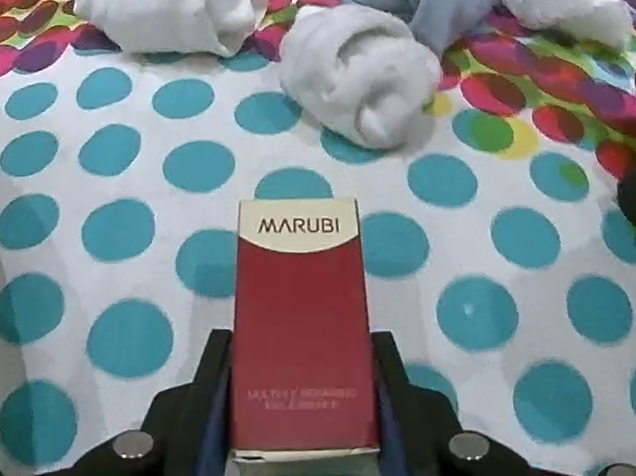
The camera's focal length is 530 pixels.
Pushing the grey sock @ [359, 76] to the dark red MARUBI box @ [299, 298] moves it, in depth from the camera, closer
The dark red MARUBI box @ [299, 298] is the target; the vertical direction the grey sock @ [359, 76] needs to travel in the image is down.
